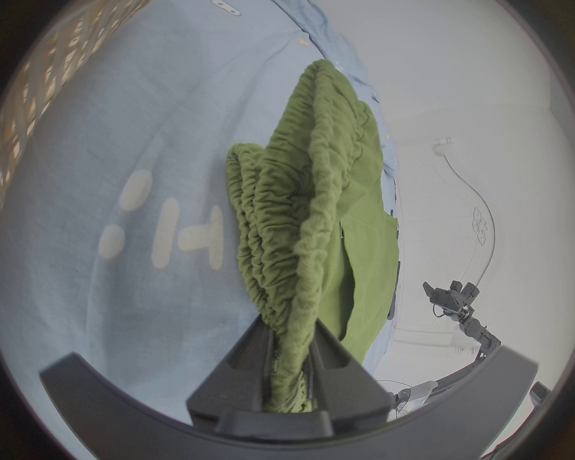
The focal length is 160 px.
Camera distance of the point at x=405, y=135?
104.7 centimeters
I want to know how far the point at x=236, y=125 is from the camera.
7.9 centimeters
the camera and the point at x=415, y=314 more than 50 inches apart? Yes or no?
no
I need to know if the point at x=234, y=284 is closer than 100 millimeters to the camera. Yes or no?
yes
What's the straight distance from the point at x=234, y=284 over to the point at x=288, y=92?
17.5 centimeters
